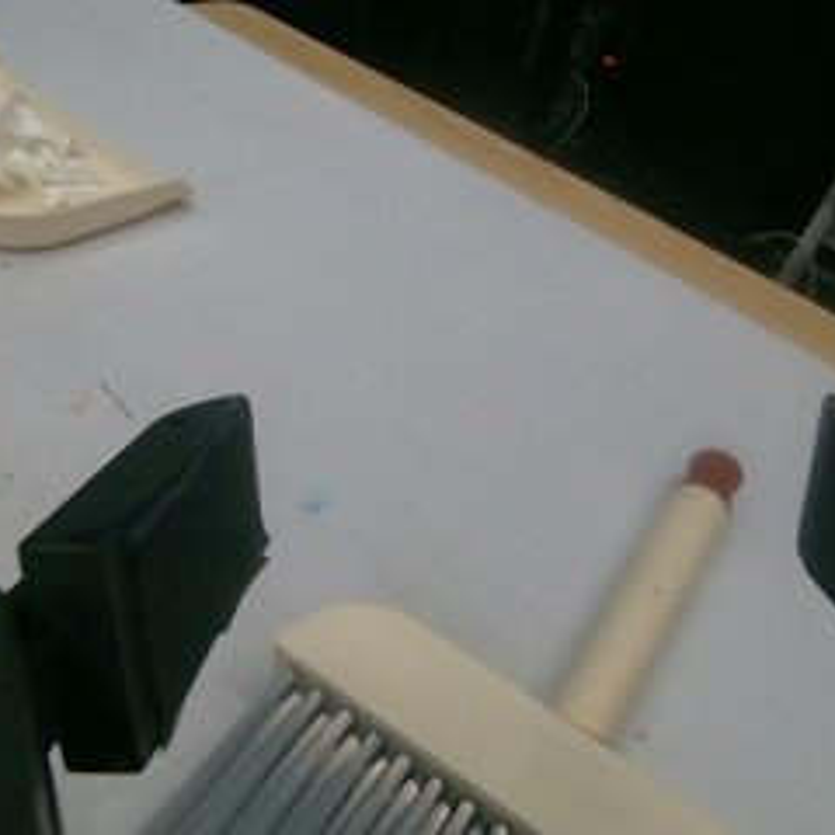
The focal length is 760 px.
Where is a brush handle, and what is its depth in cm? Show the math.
Location: (603, 680)
Endpoints: (618, 594), (669, 622)
Size in the image = √((669 − 618)² + (622 − 594)²) = 58 px
True size ≈ 1.8 cm
Depth = focal length × true size ÷ size in the image = 760 × 1.8 ÷ 58 = 23.6 cm
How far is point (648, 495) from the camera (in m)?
0.31
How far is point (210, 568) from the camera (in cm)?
8.2
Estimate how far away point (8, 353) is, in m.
0.28
